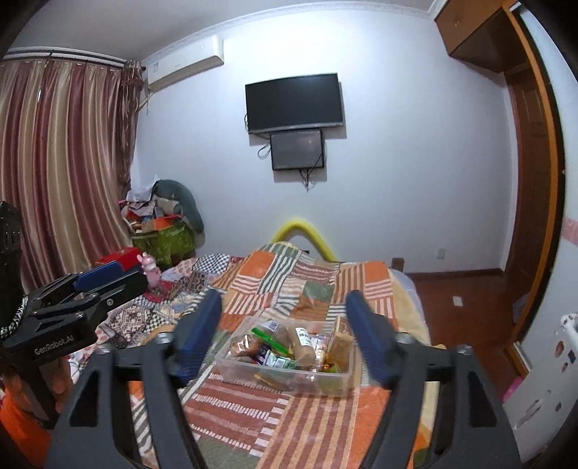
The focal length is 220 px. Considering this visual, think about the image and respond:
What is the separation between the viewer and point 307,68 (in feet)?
4.50

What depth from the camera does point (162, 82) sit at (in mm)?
1581

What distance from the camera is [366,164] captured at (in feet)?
5.01

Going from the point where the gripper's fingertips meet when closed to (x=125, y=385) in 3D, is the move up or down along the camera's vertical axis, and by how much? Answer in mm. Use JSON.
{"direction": "down", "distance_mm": 17}

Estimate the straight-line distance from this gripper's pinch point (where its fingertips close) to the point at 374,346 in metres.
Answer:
0.07

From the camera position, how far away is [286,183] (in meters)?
1.72

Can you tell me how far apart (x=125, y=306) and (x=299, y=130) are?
1592mm

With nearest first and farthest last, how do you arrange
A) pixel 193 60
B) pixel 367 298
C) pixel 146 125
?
pixel 367 298
pixel 193 60
pixel 146 125

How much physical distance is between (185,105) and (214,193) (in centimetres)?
93.2

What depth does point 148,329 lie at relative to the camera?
760 mm

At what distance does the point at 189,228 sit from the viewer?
6.309 feet

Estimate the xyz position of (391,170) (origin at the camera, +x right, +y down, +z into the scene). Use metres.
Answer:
(0.825, -0.528, 1.495)

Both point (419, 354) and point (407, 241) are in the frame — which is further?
point (407, 241)

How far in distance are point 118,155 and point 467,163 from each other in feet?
10.49

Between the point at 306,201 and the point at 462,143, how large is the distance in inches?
57.14

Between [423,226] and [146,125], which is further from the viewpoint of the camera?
[146,125]

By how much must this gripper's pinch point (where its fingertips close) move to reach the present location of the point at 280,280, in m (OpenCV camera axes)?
(-0.007, 0.123, 0.733)

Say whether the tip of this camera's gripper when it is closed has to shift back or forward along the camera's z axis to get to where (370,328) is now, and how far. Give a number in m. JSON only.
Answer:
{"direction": "back", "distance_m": 0.048}

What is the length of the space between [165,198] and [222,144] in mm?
704

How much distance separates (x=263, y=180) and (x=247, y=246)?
59.5cm

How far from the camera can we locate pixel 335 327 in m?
0.40

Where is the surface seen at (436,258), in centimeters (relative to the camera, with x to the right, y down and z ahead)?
(135.4, 16.5, 161.2)

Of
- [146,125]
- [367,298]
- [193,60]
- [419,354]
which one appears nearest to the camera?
[419,354]

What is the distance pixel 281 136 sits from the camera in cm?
153.3

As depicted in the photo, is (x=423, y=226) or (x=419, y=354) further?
(x=423, y=226)

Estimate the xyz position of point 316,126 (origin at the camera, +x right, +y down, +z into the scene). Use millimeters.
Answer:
(248, -823, 1469)

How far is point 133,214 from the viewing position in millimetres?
1677
